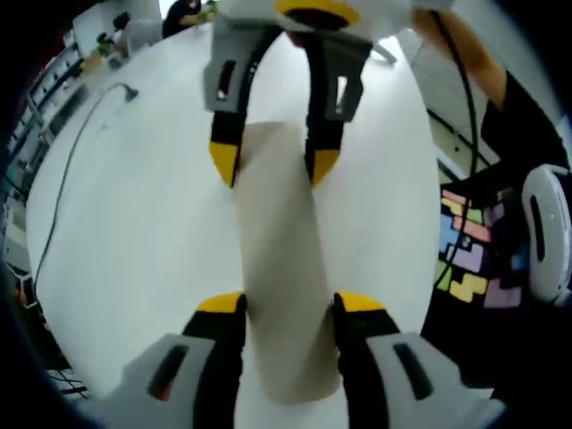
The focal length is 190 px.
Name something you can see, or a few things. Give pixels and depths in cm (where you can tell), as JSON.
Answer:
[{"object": "long beige cutlery case", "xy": [281, 268], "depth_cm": 12.6}, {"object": "round white table", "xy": [152, 232], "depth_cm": 14.5}, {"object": "black cable", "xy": [72, 152]}]

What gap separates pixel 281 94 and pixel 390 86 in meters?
0.26

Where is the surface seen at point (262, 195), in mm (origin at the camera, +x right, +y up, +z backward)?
(-24, 13, -145)

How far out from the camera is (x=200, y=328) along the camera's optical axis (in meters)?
0.06

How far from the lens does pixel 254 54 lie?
0.08 metres

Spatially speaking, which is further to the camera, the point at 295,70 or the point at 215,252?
the point at 295,70

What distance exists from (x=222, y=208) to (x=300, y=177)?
75 mm

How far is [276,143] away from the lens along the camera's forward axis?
0.17 metres

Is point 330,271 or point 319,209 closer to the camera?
point 330,271

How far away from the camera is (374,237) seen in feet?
0.53

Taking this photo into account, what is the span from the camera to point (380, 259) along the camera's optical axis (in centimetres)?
15.4

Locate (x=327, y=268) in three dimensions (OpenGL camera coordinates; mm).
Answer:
(29, -47, -149)

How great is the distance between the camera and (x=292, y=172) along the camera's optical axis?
15.7 centimetres

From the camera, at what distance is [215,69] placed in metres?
0.08

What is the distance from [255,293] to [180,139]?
199 millimetres

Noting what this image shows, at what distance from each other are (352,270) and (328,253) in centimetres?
2.6

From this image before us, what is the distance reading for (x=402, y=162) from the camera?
0.20 meters

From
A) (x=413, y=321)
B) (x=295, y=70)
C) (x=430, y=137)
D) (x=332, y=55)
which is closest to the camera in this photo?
(x=332, y=55)
